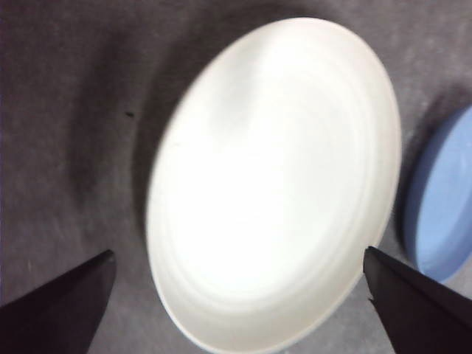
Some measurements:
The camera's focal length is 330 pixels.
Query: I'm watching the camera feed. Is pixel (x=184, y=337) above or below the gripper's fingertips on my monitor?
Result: Below.
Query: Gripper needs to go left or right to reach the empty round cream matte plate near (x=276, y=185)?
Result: Right.
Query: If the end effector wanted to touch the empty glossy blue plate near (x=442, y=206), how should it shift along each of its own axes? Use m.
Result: Right: 0.219 m / down: 0.088 m / forward: 0.229 m.
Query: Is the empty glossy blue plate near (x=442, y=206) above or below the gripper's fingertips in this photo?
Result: Above.
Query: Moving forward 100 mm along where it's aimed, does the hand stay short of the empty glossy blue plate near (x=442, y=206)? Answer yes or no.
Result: Yes.
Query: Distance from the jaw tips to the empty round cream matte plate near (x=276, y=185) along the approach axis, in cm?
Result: 10.4 cm.
